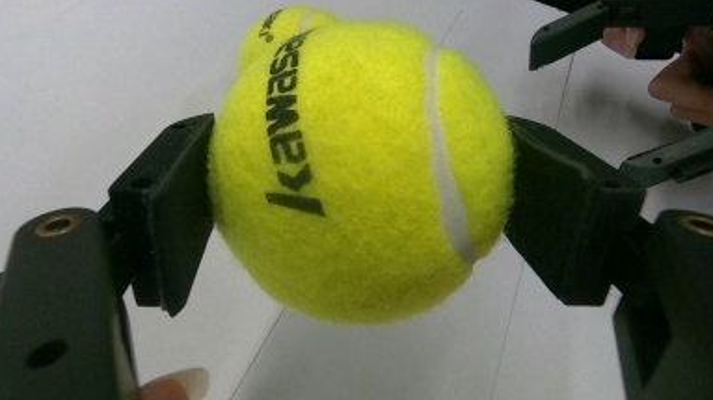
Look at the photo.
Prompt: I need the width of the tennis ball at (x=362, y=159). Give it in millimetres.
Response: Just about 65 mm.

